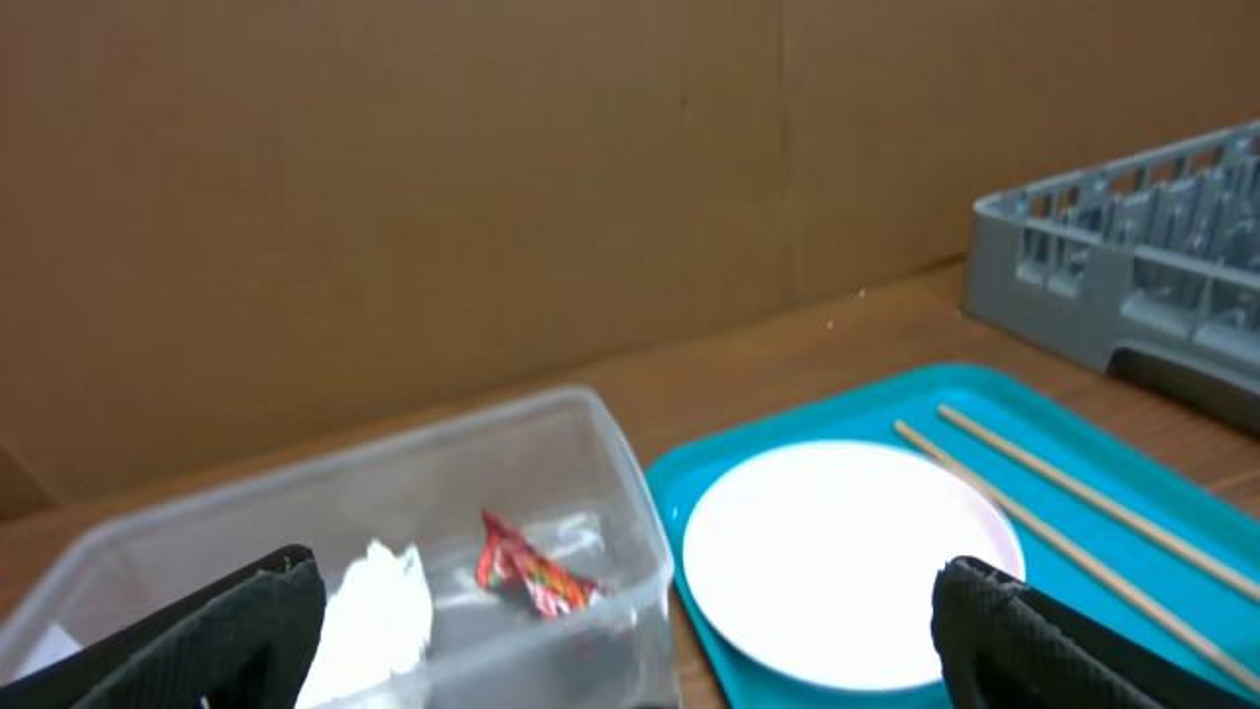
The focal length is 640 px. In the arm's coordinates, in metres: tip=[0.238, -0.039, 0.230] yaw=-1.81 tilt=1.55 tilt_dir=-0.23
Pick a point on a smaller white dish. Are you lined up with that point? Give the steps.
Smaller white dish: at (829, 524)
Where the gripper would land if lowered straight down: below the image
Offset right in the image ≈ 0.091 m
Offset up in the image ≈ 0.242 m
Image right, in the arm's axes = (cos(yaw), sin(yaw)) = (cos(-1.81), sin(-1.81)) = (-0.237, -0.972)
Image up, in the arm's axes = (-sin(yaw), cos(yaw)) = (0.972, -0.237)
Move = offset right × image right + offset up × image up = 0.091 × (-0.237, -0.972) + 0.242 × (0.972, -0.237) = (0.214, -0.146) m
Goal = tip + move = (0.238, -0.039) + (0.214, -0.146) = (0.452, -0.185) m
Distance to move = √(0.214² + (-0.146)²) = 0.259 m
Lined up (within 0.02 m)? 0.259 ≥ 0.02, so no
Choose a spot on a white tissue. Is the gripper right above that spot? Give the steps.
White tissue: at (378, 617)
Where the gripper would land if lowered straight down: below the image
Offset right in the image ≈ -0.176 m
Offset up in the image ≈ 0.180 m
Image right, in the arm's axes = (cos(yaw), sin(yaw)) = (cos(-1.81), sin(-1.81)) = (-0.237, -0.972)
Image up, in the arm's axes = (-sin(yaw), cos(yaw)) = (0.972, -0.237)
Move = offset right × image right + offset up × image up = -0.176 × (-0.237, -0.972) + 0.180 × (0.972, -0.237) = (0.217, 0.128) m
Goal = tip + move = (0.238, -0.039) + (0.217, 0.128) = (0.455, 0.089) m
Distance to move = √(0.217² + 0.128²) = 0.252 m
Lined up (within 0.02 m)? 0.252 ≥ 0.02, so no
